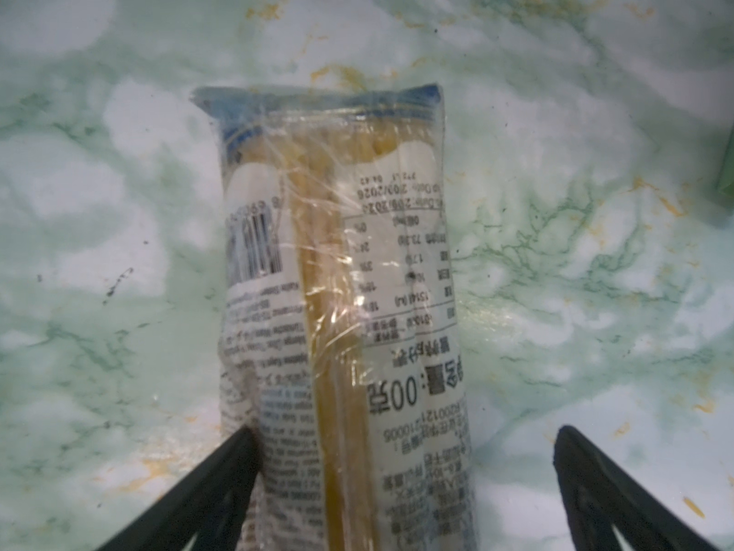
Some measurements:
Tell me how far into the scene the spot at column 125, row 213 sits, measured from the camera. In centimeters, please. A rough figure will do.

12cm

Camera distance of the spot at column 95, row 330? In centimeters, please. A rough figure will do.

12cm

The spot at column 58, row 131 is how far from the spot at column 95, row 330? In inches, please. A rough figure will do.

3in

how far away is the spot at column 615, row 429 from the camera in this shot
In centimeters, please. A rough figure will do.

12cm

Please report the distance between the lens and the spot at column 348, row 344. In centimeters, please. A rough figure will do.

9cm

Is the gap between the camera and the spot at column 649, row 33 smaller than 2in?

no

